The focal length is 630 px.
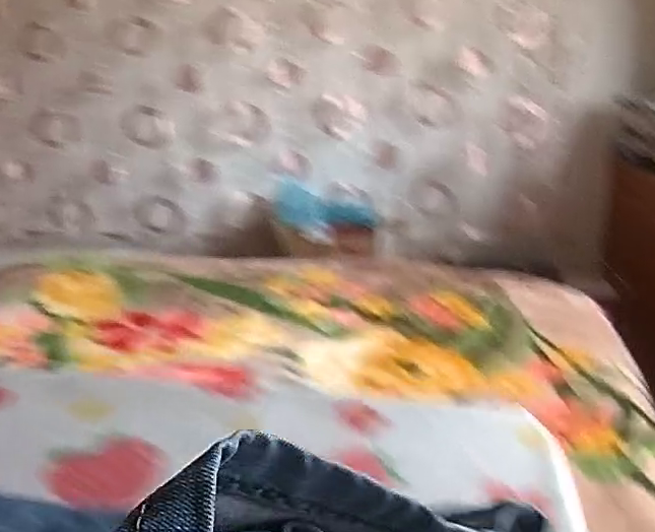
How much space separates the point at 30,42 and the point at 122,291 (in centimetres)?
112.8

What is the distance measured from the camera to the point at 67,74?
1.94 m

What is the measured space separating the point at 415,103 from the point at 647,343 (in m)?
1.02

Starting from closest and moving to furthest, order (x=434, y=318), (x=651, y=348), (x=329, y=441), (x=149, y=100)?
(x=329, y=441), (x=434, y=318), (x=651, y=348), (x=149, y=100)

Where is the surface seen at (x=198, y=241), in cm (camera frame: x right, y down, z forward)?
(-44.4, -8.8, 216.0)

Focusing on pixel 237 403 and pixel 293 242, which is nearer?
pixel 237 403

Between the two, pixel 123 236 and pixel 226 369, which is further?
pixel 123 236

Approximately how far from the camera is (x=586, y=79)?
1946mm

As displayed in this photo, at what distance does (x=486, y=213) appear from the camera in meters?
2.09

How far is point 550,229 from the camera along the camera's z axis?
2100 millimetres

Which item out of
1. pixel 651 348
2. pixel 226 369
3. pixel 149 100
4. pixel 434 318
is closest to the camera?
pixel 226 369

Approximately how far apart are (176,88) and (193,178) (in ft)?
1.02

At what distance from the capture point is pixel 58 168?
204.9 cm

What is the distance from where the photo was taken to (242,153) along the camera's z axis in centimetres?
206.6

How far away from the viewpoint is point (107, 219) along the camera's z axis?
83.52 inches

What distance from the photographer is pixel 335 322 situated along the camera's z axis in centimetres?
123.7

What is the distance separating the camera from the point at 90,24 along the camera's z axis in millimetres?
1884

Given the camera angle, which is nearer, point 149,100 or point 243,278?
point 243,278

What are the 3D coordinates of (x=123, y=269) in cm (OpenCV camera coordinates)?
(-48.0, 0.3, 143.8)

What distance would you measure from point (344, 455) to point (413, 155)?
1752 millimetres

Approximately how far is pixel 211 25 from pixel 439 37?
28.14 inches

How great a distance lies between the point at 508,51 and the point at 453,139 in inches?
14.23

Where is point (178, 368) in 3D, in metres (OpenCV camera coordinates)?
(-0.257, 0.175, 1.048)
